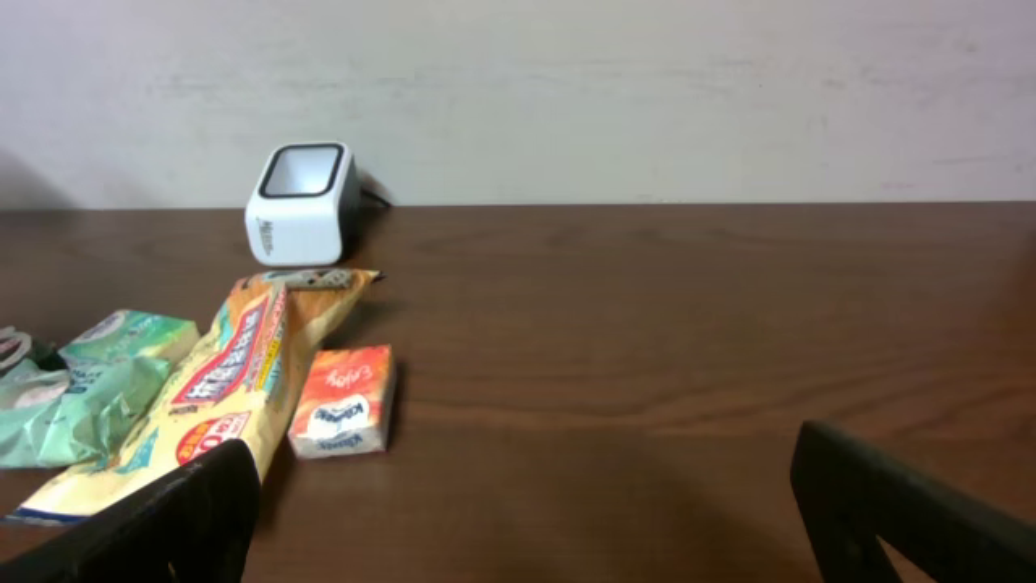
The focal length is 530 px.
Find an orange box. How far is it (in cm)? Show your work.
Location: (340, 423)
Opposite edges: (298, 406), (390, 397)
Span in pixels = √((390 - 298)² + (406 - 397)²) = 92 px
Real span ≈ 5.3 cm
Distance from the camera = focal length × real span / span in pixels = 530 × 5.3 / 92 = 30.5 cm
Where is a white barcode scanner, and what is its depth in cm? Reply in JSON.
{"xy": [303, 203], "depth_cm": 48.1}
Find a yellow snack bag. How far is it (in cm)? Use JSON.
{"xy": [229, 395], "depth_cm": 29.8}
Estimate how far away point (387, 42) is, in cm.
53.4
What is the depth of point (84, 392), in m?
0.30
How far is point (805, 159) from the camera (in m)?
0.57
